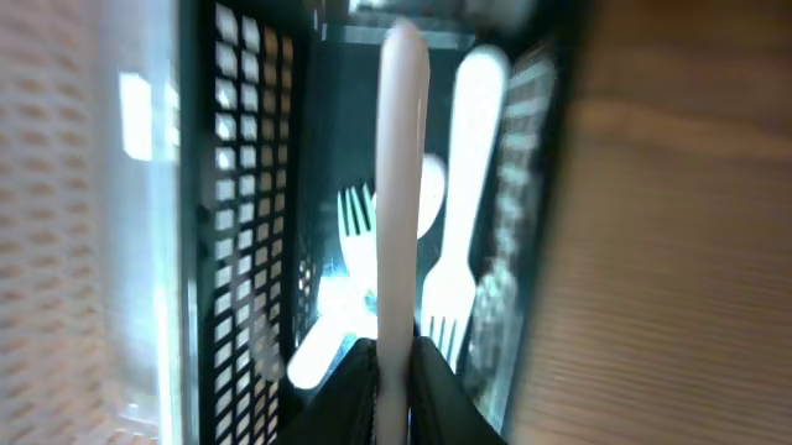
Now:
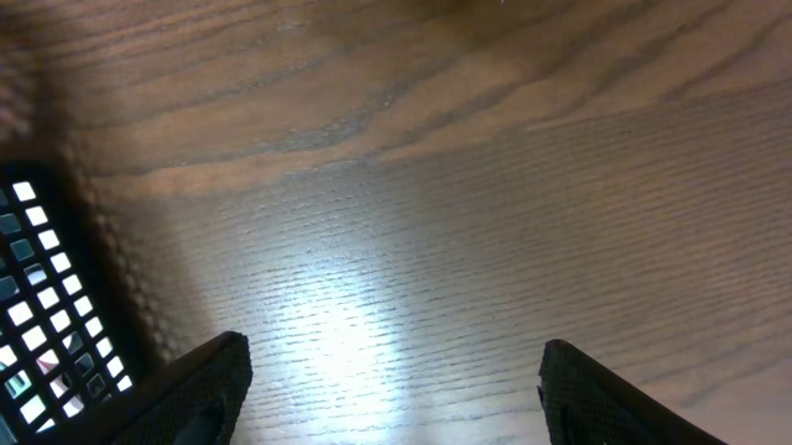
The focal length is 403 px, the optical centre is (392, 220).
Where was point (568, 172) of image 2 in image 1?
out of view
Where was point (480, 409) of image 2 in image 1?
out of view
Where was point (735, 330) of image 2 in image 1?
out of view
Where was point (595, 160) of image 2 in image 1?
out of view
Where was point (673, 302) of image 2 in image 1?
out of view
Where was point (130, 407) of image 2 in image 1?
on the gripper
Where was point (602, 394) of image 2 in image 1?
on the gripper
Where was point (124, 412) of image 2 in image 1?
on the gripper
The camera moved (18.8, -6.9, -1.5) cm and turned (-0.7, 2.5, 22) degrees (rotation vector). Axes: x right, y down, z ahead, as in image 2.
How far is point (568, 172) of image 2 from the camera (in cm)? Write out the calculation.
Same point in image 1: out of view, so can't triangulate
Estimated depth ≈ 20.2 cm
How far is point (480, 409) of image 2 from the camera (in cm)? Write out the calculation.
Same point in image 1: out of view, so can't triangulate
Estimated depth ≈ 24.1 cm
